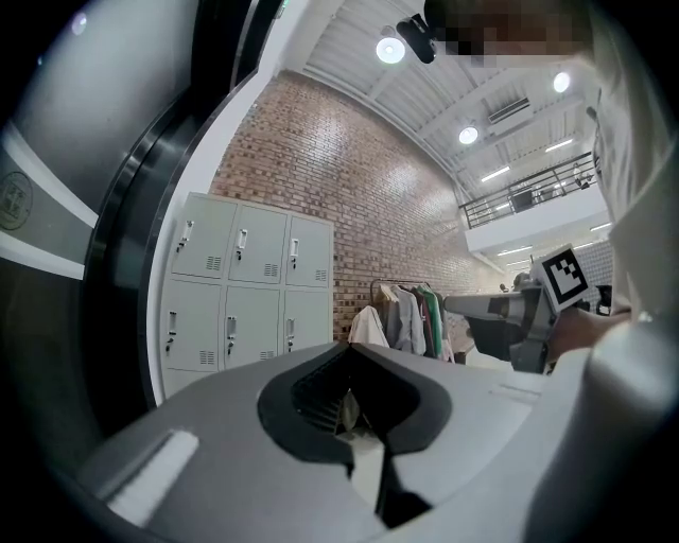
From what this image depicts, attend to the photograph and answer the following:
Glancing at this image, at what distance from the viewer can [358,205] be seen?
1.585 meters

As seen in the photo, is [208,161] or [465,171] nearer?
[208,161]

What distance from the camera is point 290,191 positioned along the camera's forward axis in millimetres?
1237

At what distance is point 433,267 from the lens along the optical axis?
6.994 ft

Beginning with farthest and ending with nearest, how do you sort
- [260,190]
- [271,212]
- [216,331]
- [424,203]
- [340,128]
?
[424,203] > [340,128] > [260,190] > [271,212] > [216,331]

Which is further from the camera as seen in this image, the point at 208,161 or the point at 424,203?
the point at 424,203

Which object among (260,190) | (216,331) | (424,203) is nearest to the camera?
(216,331)

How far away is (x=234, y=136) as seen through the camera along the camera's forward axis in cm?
103.3

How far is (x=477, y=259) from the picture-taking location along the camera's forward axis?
3.298 m

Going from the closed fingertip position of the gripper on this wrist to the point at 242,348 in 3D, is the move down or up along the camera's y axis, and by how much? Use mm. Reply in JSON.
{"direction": "down", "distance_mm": 311}

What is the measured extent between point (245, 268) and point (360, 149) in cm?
202.4

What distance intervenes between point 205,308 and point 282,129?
1753 millimetres

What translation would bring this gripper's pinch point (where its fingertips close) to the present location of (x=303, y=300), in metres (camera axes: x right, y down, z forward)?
(-0.204, 0.119, 0.690)

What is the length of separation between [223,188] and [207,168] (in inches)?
7.57

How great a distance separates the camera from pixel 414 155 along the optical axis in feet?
8.436

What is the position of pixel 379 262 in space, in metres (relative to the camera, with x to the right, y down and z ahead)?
(0.376, -0.049, 1.594)

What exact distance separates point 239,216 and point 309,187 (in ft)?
2.711

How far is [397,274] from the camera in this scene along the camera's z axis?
5.576ft

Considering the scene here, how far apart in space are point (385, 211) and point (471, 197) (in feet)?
12.524

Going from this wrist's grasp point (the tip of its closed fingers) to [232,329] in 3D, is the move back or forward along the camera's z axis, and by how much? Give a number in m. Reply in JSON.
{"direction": "forward", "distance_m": 0.490}

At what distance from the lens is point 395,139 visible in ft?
7.694

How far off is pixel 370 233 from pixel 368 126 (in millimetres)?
1927

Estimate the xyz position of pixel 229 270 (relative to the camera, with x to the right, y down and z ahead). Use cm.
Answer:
(-50.8, 1.7, 63.7)

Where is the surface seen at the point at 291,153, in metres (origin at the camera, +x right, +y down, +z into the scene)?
(-0.483, -1.087, 1.297)

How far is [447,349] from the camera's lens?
124.8cm

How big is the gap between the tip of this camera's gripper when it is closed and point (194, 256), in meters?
0.802

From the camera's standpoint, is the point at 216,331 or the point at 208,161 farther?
the point at 208,161
